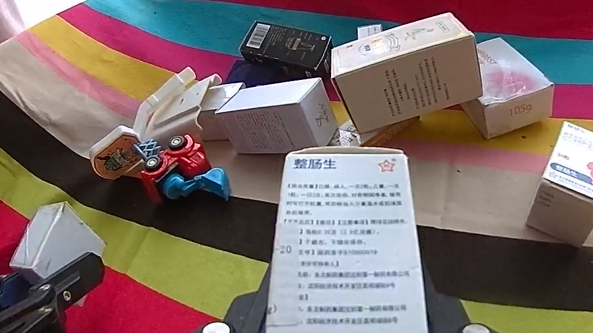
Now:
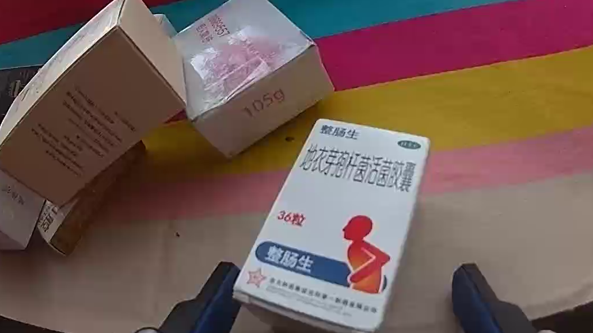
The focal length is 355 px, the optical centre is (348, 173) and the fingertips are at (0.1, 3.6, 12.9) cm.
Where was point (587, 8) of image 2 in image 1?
out of view
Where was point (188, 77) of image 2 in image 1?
[482, 80]
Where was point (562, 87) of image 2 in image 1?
out of view
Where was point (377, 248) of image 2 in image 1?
out of view
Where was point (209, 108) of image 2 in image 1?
[495, 102]
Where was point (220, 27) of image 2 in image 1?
[487, 57]
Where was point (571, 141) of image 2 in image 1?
out of view
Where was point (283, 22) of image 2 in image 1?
[529, 65]
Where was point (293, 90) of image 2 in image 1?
[535, 108]
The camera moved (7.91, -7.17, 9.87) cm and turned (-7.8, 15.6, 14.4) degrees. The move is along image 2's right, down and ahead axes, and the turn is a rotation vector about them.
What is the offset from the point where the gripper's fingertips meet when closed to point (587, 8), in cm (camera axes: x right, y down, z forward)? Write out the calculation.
Same point in image 1: out of view, so can't triangulate
Depth by eye ≈ 15.9 cm
Right of the camera ≈ 14.3 cm
Down from the camera ≈ -9.8 cm
Offset = (right, down, depth) − fingertips = (14.3, -9.8, 15.9) − (0.1, 3.6, 12.9) = (14.2, -13.4, 3.0) cm
Between the fingers? no
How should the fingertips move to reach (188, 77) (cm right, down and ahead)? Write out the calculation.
Same point in image 1: (482, 80)
Lens distortion: too large to triangulate
Depth by eye ≈ 15.5 cm
Right of the camera ≈ -7.7 cm
Down from the camera ≈ -4.6 cm
Offset = (right, down, depth) − fingertips = (-7.7, -4.6, 15.5) − (0.1, 3.6, 12.9) = (-7.8, -8.2, 2.6) cm
Between the fingers? no
